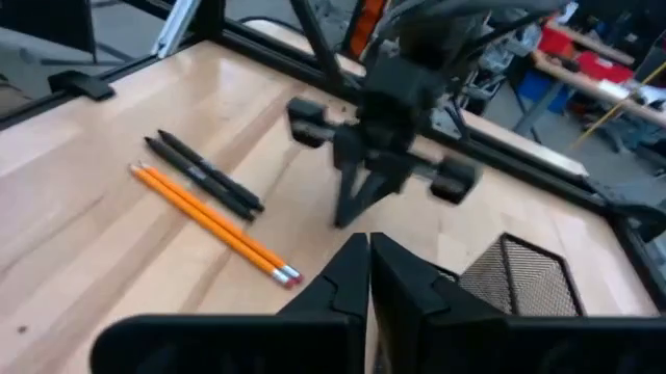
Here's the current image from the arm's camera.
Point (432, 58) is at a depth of 27.2 cm.
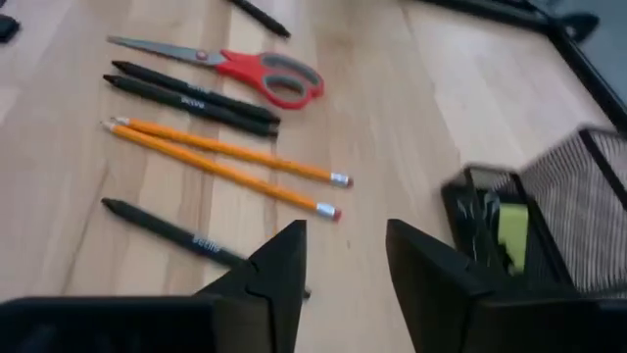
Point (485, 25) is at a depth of 51.1 cm.
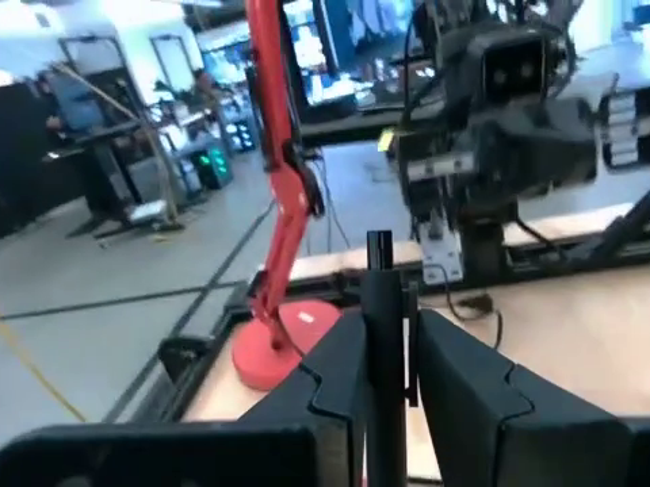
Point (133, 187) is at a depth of 395.0 cm.
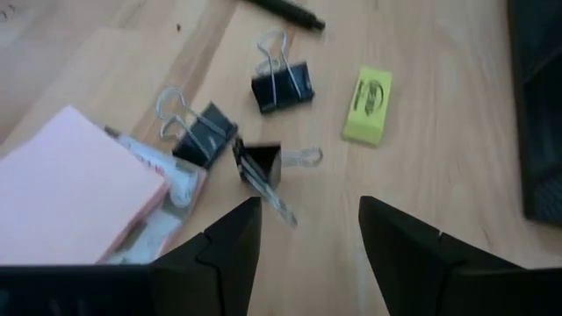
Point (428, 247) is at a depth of 6.4 cm.
